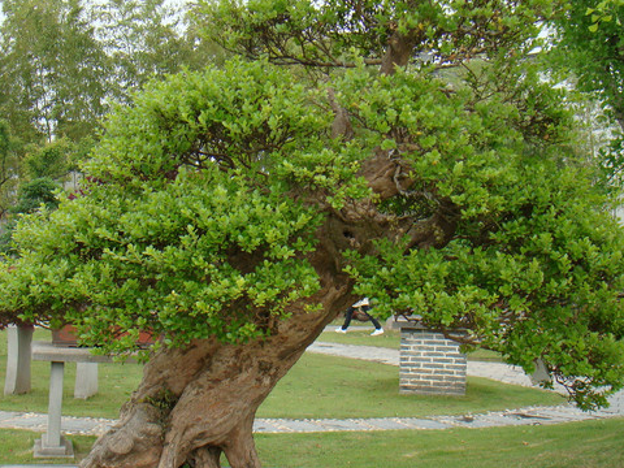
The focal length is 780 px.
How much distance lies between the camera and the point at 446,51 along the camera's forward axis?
10.2 ft

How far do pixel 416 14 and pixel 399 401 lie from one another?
7.64 meters

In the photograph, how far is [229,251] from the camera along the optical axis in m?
2.89

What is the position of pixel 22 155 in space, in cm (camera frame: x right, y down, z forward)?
(-642, -174, 1712)

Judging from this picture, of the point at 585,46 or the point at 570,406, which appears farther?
the point at 570,406

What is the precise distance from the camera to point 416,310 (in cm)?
273

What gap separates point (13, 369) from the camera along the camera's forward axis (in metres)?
9.16

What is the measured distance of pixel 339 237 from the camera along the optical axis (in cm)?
310

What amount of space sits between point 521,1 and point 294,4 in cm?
92

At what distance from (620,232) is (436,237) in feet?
2.28

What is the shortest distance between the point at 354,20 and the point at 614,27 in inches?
126

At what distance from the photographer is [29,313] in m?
2.95

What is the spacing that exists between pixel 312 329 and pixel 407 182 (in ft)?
2.35

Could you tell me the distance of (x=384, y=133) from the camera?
9.11ft

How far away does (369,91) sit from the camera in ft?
8.99

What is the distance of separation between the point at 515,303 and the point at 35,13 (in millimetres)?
19800

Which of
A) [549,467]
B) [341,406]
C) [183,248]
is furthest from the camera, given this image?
[341,406]

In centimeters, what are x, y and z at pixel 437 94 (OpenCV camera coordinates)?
(49, -54, 307)

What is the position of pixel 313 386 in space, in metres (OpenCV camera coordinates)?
(0.03, 2.17, 10.96)

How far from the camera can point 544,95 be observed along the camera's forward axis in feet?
10.7

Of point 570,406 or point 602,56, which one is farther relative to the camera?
point 570,406

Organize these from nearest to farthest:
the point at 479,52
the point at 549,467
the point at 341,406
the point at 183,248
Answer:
the point at 183,248 < the point at 479,52 < the point at 549,467 < the point at 341,406

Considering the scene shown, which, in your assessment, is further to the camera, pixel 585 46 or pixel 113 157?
pixel 585 46
